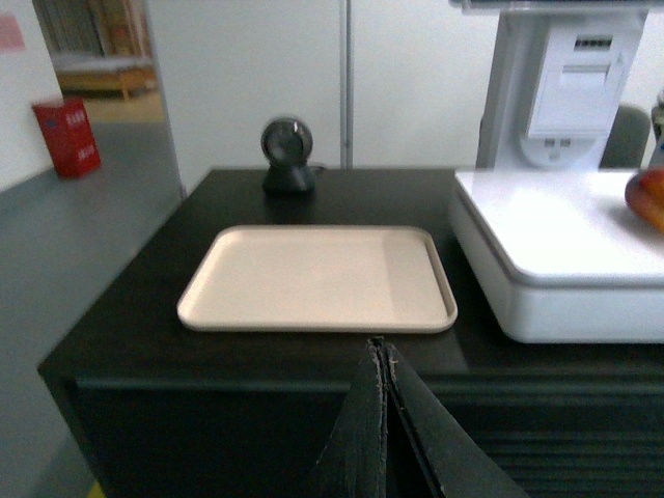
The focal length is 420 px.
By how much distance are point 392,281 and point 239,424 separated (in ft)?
0.77

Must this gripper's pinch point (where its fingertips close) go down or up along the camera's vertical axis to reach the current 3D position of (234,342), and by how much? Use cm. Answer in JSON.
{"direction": "down", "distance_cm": 6.3}

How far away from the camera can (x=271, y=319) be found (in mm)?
450

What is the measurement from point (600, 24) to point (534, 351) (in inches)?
17.72

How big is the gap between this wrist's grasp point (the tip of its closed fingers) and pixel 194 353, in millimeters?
352

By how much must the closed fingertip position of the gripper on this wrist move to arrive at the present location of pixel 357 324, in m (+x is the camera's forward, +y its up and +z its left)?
(0.331, -0.046, -0.006)

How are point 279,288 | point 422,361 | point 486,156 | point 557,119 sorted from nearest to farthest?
point 422,361
point 279,288
point 557,119
point 486,156

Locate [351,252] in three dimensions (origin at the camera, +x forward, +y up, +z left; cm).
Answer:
(57.3, 0.8, -1.2)

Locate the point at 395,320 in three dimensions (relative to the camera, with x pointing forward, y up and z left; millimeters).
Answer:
(445, -66, -56)

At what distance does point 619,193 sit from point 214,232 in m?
0.56

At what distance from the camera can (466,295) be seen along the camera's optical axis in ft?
1.59

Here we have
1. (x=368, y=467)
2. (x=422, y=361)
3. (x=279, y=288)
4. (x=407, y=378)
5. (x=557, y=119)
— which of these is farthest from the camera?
(x=557, y=119)

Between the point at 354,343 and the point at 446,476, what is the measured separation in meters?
0.36

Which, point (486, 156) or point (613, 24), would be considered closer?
point (613, 24)

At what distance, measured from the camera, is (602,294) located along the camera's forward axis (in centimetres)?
37.1

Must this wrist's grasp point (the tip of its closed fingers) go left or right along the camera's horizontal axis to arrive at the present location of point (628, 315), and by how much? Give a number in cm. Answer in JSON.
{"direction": "right", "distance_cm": 25.1}

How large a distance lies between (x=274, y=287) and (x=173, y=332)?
124 millimetres

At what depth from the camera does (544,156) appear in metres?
0.66

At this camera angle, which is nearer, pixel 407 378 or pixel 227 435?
pixel 407 378

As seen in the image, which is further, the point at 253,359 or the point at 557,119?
the point at 557,119

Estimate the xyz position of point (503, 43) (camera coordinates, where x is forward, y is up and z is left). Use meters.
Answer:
(0.622, 0.323, -0.241)

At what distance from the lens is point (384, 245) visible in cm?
58.8

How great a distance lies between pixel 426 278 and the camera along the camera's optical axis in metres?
0.52

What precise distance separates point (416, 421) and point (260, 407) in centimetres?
36.2

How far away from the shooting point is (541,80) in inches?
22.71

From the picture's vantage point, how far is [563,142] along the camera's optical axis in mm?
641

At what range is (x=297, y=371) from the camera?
1.282 feet
